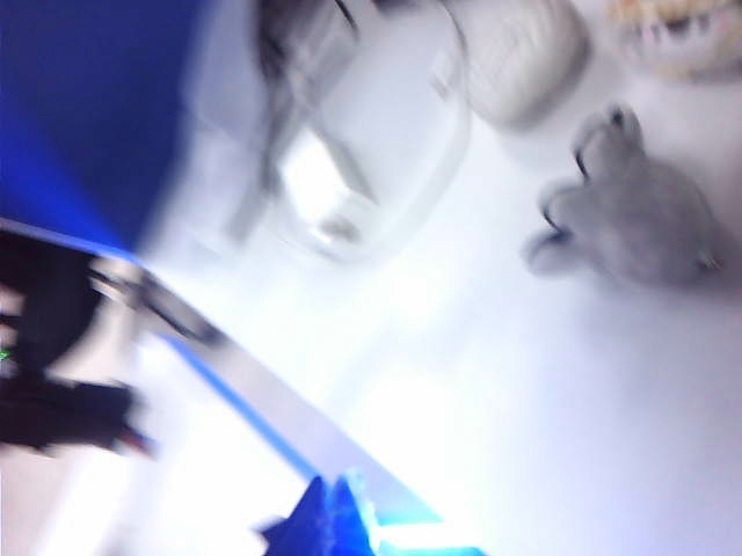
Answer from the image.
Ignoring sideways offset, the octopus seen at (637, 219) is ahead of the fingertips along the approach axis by 5 inches.
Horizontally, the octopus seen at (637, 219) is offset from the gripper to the right.
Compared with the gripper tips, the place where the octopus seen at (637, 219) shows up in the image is higher.
